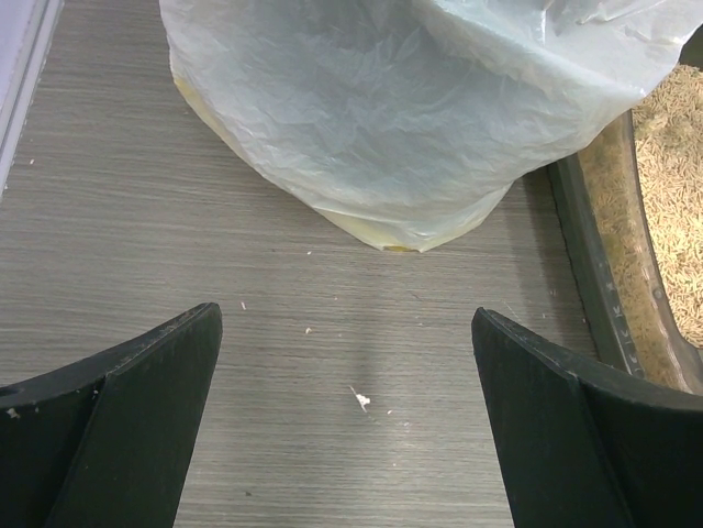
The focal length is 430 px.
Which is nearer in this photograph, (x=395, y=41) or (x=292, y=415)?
(x=395, y=41)

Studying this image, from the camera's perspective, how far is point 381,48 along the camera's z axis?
0.186 metres

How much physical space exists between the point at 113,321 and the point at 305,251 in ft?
0.535

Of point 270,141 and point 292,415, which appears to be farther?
point 292,415

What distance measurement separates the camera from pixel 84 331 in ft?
1.106

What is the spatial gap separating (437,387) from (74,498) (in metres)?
0.292

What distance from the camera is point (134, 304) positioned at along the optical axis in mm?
345

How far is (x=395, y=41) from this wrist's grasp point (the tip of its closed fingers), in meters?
0.117

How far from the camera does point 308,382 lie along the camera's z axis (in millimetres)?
333

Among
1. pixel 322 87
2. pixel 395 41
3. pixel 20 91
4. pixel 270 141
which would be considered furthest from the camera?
pixel 20 91

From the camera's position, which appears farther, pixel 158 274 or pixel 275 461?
pixel 158 274

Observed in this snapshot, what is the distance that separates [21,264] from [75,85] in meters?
0.176

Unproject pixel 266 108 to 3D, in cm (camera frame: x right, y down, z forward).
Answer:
(-4.8, -9.0, 24.4)

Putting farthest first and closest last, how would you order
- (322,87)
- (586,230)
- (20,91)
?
(20,91) → (586,230) → (322,87)

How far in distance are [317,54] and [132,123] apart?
0.864 ft

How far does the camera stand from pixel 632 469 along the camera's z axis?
6.6cm

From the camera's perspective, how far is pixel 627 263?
289mm

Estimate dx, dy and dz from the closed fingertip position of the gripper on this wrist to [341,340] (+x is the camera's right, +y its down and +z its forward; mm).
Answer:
(-6, 42, 194)

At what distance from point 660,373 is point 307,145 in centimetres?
26.2

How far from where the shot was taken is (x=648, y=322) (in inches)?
10.86

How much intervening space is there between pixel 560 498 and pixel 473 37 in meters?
0.144

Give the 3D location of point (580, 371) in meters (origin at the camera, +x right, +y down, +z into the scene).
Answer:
(0.048, 0.022, 0.089)

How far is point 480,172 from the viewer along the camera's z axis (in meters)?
0.223

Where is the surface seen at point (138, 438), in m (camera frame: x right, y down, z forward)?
(-0.046, 0.037, 0.092)

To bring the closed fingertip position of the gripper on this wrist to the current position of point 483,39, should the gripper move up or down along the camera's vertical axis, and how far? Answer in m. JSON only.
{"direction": "up", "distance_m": 0.097}

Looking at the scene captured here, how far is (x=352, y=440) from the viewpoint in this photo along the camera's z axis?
323 millimetres

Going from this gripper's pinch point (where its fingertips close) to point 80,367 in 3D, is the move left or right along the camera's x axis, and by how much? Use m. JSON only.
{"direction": "left", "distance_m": 0.055}
